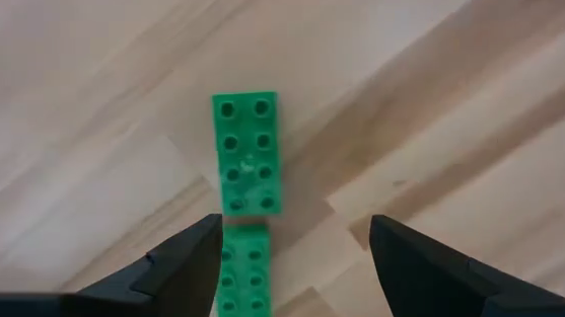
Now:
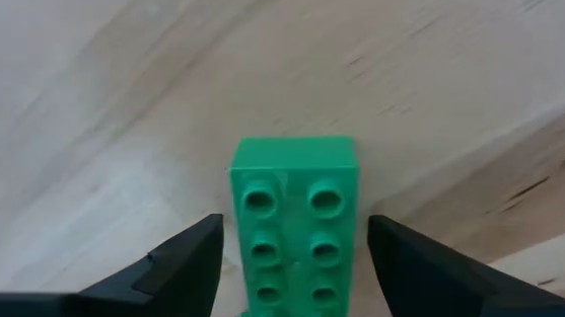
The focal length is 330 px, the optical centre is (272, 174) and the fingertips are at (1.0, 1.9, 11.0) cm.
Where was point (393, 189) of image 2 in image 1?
[299, 124]
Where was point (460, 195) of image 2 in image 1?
[337, 126]
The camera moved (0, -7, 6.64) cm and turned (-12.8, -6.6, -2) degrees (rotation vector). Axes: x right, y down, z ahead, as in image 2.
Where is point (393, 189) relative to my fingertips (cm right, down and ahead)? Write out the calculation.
Same point in image 1: (299, 124)
Lens distortion: small
With the camera's turn undone = (299, 124) rotated by (12.8, 6.6, 2) degrees = (344, 45)
Parallax in y = 45 - 189 = -144 px
Pixels from centre = 45 - 174 = -129 px
Depth = (focal length * move down - pixels from centre * move ahead) / parallax = (330 * (-7) - (-129) * 6.64) / (-144) = (-2310 - (-856.56)) / (-144) = -1453.44 / (-144) = 10.1 cm
Right of the camera = (x - centre x) * depth / focal length = (393 - 272) * 10.1 / 330 = 3.7 cm
Down from the camera = (y - centre y) * depth / focal length = (189 - 174) * 10.1 / 330 = 0.5 cm
From the fingertips = (right, down, depth) - fingertips = (3.7, 0.5, 10.1) - (1.0, 1.9, 11.0) = (2.7, -1.4, -0.9) cm
Would closing now pinch that exact spot? maybe
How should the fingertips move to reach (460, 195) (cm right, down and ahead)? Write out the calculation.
Same point in image 1: (337, 126)
Lens distortion: small
With the camera's turn undone = (337, 126) rotated by (12.8, 6.6, 2) degrees = (386, 47)
Parallax in y = 47 - 195 = -148 px
Pixels from centre = 47 - 174 = -127 px
Depth = (focal length * move down - pixels from centre * move ahead) / parallax = (330 * (-7) - (-127) * 6.64) / (-148) = (-2310 - (-843.28)) / (-148) = -1466.72 / (-148) = 9.9 cm
Right of the camera = (x - centre x) * depth / focal length = (460 - 272) * 9.9 / 330 = 5.6 cm
Down from the camera = (y - centre y) * depth / focal length = (195 - 174) * 9.9 / 330 = 0.6 cm
From the fingertips = (right, down, depth) - fingertips = (5.6, 0.6, 9.9) - (1.0, 1.9, 11.0) = (4.6, -1.3, -1.1) cm
Would closing now pinch that exact spot? maybe
